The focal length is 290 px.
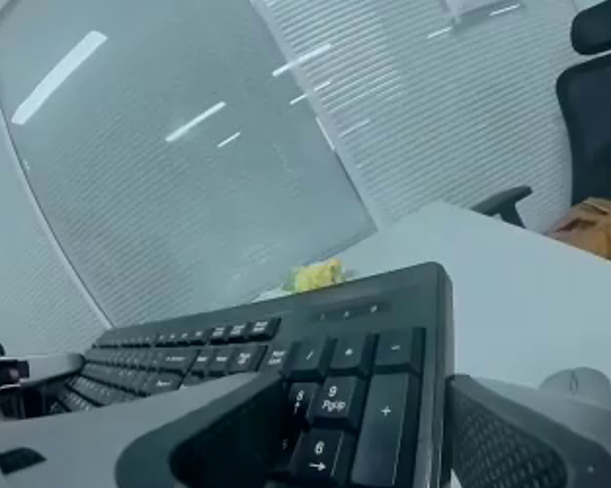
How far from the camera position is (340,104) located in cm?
79.9

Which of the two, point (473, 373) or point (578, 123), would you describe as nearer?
point (473, 373)

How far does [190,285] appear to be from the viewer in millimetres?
989

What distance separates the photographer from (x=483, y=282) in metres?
0.366

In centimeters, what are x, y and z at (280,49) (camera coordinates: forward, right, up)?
(76.8, -9.2, 55.9)

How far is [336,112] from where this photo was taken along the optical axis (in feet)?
2.642

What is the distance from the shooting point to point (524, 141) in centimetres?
76.3

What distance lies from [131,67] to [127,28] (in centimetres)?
13.9

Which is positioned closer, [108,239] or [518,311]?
[518,311]

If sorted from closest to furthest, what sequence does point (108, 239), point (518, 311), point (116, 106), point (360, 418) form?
point (360, 418)
point (518, 311)
point (116, 106)
point (108, 239)

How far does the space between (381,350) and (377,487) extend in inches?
1.88

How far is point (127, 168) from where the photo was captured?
899 millimetres

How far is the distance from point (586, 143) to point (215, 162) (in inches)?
44.30

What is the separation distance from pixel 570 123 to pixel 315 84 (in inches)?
31.51

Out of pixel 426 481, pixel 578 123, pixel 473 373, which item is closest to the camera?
pixel 426 481

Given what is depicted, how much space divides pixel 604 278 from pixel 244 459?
0.372 metres

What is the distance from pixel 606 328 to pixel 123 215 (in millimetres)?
1176

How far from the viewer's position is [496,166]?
2.613ft

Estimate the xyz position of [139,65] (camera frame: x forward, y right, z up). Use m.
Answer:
(0.809, -0.543, 0.546)

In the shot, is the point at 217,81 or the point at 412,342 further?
the point at 217,81

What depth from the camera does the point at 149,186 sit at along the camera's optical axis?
2.981ft

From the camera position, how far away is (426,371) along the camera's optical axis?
98mm

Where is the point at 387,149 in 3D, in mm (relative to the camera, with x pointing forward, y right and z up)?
(821, 237, 282)
